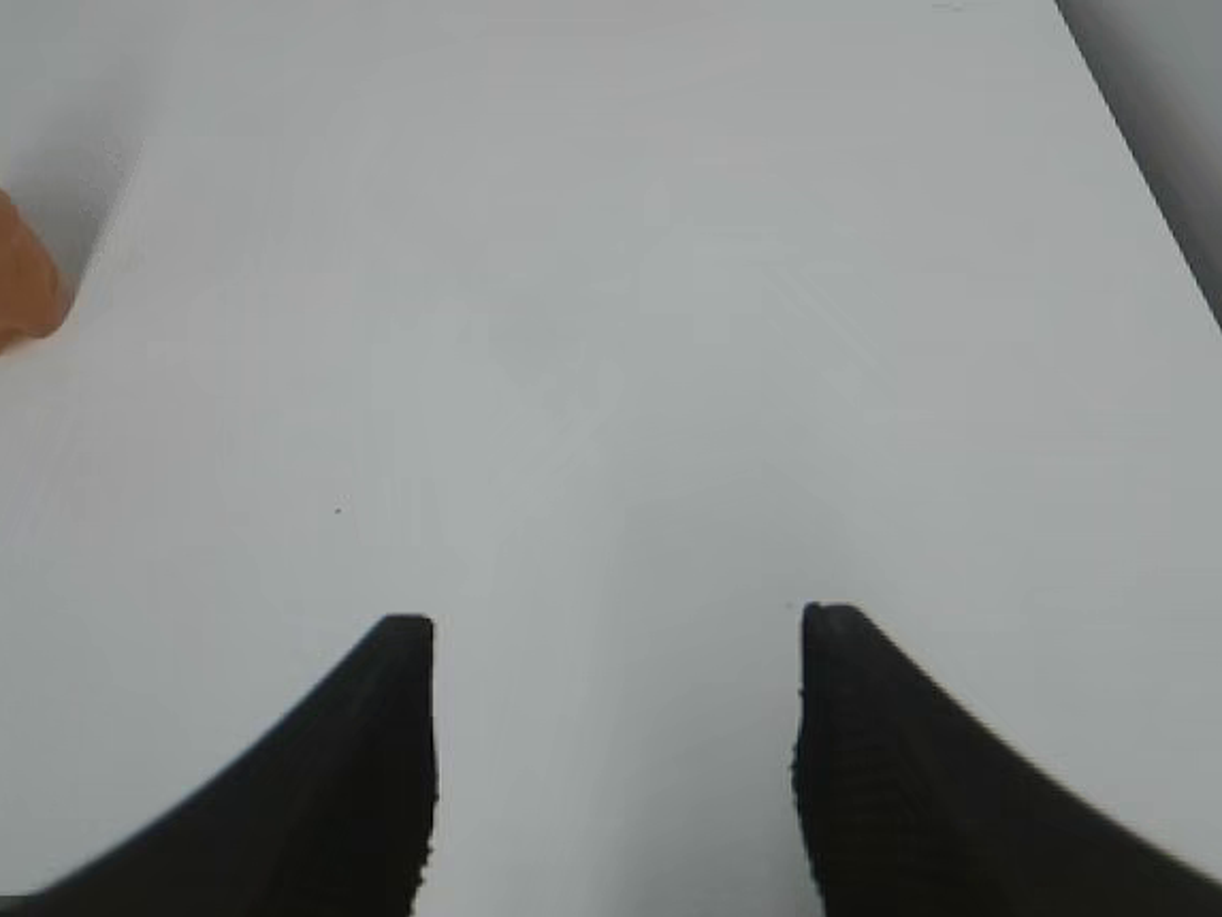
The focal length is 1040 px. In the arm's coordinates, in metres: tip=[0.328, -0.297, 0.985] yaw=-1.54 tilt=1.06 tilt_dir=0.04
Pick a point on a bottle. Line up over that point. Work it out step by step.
Bottle: at (7, 297)
Spot straight below the gripper: below the image
Gap right in the image ≈ -0.243 m
Gap up in the image ≈ 0.263 m
Image right, in the arm's axes = (cos(yaw), sin(yaw)) = (cos(-1.54), sin(-1.54)) = (0.031, -1.000)
Image up, in the arm's axes = (-sin(yaw), cos(yaw)) = (1.000, 0.031)
Move = gap right · image right + gap up · image up = -0.243 · (0.031, -1.000) + 0.263 · (1.000, 0.031) = (0.255, 0.251) m
Target = tip + move = (0.328, -0.297) + (0.255, 0.251) = (0.583, -0.046) m
Distance to move = √(0.255² + 0.251²) = 0.358 m
Already lined up (within 0.02 m)? 0.358 ≥ 0.02, so no
